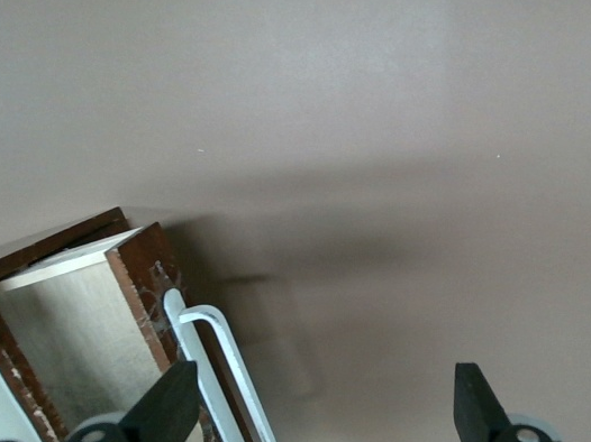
[request] How does the arm need to move the fingertips, in the gripper frame, to reach the white handle at (x=223, y=381)?
[reply] Left by 10.6 centimetres, then down by 14.0 centimetres, then forward by 20.7 centimetres
